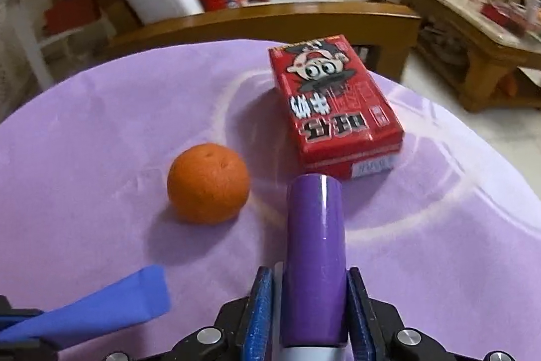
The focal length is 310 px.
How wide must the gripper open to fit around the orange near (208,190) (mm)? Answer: 40
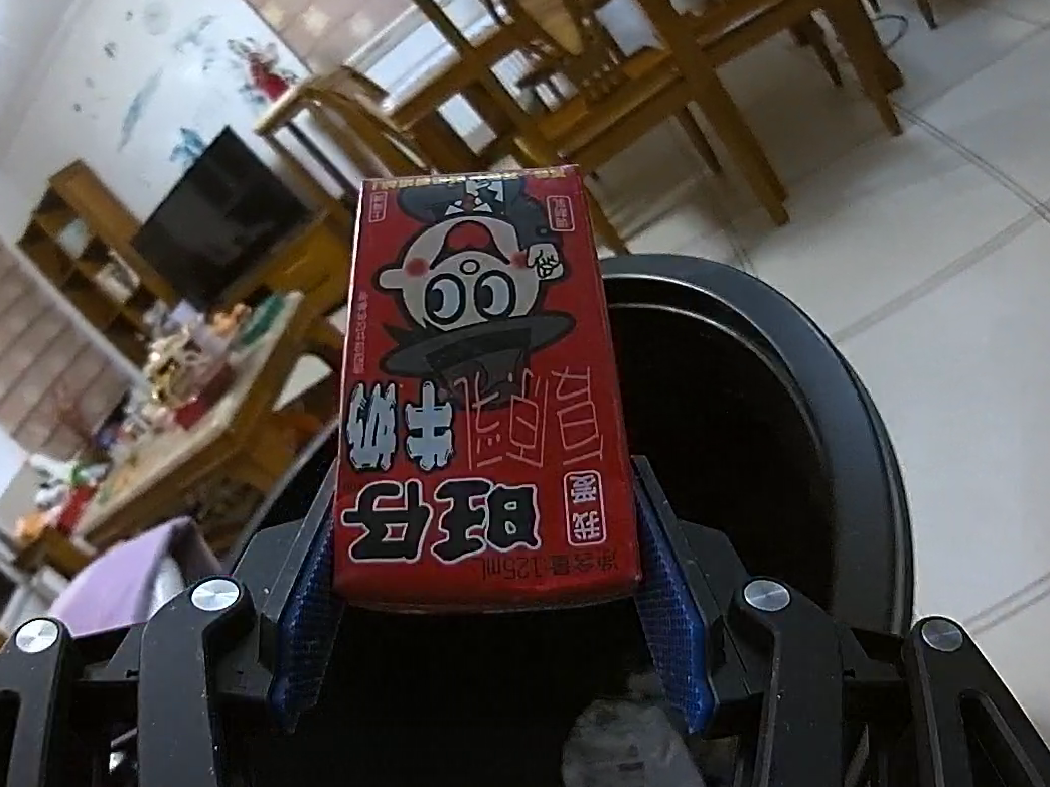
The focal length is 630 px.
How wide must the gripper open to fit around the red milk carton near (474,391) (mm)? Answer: 48
